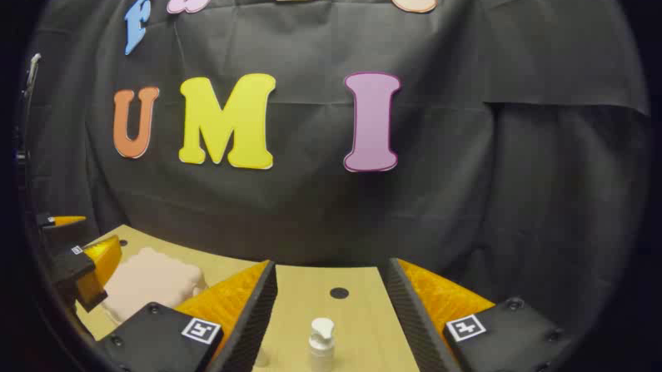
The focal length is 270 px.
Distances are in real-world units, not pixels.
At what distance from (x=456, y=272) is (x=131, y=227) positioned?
136.9 cm

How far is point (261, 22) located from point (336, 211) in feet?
2.345

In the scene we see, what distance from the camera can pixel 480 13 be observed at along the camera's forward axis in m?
0.667

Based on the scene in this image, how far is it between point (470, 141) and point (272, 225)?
0.720 meters

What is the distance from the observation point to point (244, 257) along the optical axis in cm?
89.9

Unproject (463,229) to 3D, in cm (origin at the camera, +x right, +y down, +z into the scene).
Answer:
(47.7, 18.3, 89.7)

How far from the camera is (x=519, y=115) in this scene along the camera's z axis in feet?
2.293

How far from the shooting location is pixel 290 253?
88.9 cm

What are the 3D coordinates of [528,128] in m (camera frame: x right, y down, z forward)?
(0.617, -0.189, 0.674)

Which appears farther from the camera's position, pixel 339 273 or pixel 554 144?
pixel 339 273

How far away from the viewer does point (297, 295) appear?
725 millimetres

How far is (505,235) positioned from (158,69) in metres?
1.381

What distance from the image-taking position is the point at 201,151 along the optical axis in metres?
0.791

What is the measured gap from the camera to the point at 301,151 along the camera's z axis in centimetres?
78.4

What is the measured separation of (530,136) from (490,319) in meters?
0.850

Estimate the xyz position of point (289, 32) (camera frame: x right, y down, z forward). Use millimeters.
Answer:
(-124, -522, 694)

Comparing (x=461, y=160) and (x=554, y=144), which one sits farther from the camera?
(x=461, y=160)

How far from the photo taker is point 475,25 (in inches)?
27.26

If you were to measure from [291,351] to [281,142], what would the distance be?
25.12 inches

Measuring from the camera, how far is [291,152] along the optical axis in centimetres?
78.7
